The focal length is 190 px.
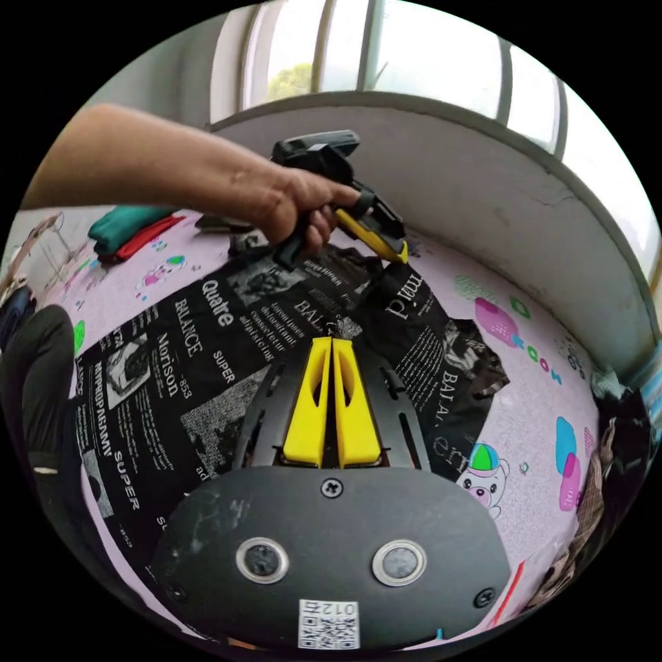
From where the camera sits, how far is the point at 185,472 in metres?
0.144

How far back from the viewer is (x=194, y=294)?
305mm

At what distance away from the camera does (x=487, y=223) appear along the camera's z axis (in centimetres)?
43.1

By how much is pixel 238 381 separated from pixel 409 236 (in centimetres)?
62.2

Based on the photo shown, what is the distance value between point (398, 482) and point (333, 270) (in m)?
0.364

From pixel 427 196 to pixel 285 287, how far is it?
0.577m

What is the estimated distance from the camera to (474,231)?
477mm

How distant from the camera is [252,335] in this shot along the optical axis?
261 mm

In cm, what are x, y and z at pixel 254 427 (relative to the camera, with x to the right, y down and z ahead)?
(-2.9, 3.4, 6.5)

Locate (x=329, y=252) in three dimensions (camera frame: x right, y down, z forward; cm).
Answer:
(-0.3, -18.9, 40.6)

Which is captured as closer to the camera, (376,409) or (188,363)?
(376,409)

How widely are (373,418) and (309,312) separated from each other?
242 millimetres

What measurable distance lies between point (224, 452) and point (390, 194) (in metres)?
0.811

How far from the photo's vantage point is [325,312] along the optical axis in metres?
0.298

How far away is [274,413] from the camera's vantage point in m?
0.070

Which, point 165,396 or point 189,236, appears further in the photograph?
point 189,236

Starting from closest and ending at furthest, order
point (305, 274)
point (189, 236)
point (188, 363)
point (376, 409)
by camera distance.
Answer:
point (376, 409), point (188, 363), point (305, 274), point (189, 236)

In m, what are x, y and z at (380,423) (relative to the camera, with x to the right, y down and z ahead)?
(0.019, 0.033, 0.068)

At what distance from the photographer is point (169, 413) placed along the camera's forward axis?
0.589 feet

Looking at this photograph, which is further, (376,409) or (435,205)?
(435,205)

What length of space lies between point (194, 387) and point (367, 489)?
0.246 m

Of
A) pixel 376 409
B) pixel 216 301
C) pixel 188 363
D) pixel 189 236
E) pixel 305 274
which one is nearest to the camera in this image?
pixel 376 409

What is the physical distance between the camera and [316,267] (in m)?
0.367
